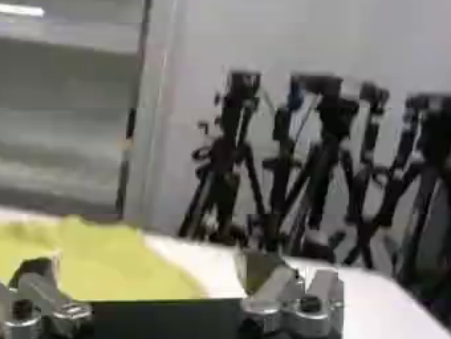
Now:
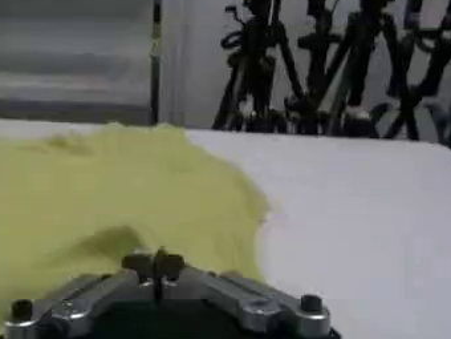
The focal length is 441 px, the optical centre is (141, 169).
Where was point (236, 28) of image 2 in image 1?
[207, 143]
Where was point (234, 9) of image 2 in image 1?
[205, 126]
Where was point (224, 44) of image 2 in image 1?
[195, 156]
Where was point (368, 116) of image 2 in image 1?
[326, 241]
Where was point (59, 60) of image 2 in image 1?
[34, 150]
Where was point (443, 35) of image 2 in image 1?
[395, 174]
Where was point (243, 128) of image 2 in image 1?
[205, 237]
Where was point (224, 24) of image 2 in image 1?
[196, 138]
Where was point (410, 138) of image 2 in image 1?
[365, 267]
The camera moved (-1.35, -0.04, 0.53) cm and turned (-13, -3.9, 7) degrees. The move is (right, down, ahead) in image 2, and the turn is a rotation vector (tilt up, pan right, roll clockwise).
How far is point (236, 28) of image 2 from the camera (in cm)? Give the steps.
In image 1: (207, 143)
Lens distortion: small
Without the rotation = (207, 143) rotated by (13, 3.9, -7) degrees = (231, 28)
Disparity in x = 231 - 236 = -5 px, too small to triangulate
Depth ≈ 141.0 cm
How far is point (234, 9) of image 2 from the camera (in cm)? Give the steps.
In image 1: (205, 126)
Lens distortion: small
Without the rotation = (205, 126) rotated by (13, 3.9, -7) degrees = (228, 10)
Disparity in x = 228 - 234 = -6 px, too small to triangulate
Depth ≈ 113.5 cm
